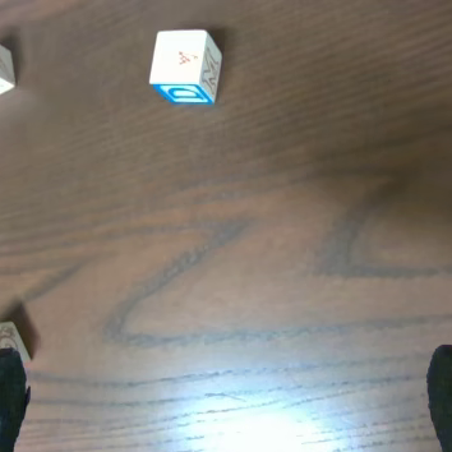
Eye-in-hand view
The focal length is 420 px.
estimated width of the white block at <187, 65> ... 38 mm.
the white block at <187, 65> depth estimate ... 222 mm.
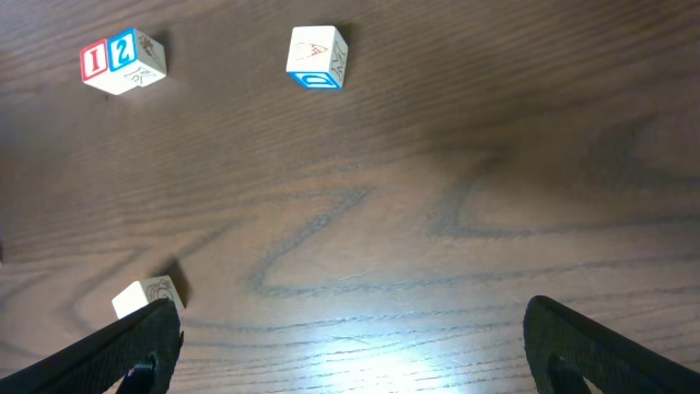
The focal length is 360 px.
the white block at <317, 59> depth estimate ... 223 mm.
